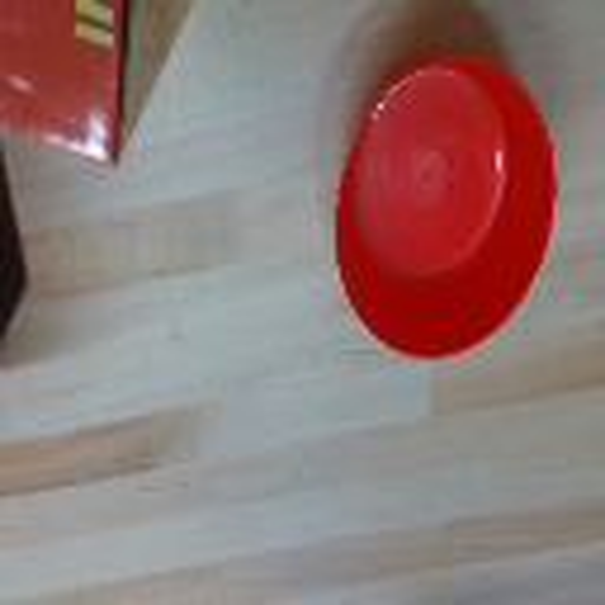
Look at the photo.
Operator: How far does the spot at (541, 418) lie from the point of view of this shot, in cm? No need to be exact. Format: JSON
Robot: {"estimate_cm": 41}
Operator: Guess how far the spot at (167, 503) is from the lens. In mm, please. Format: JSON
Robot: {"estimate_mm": 430}
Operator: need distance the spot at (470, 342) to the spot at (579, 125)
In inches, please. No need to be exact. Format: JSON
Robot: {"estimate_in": 4}
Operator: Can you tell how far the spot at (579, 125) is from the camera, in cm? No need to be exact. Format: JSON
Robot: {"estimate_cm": 34}
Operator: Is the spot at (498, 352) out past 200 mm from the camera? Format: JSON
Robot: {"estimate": true}
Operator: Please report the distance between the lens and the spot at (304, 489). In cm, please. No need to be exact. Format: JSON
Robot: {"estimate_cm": 43}
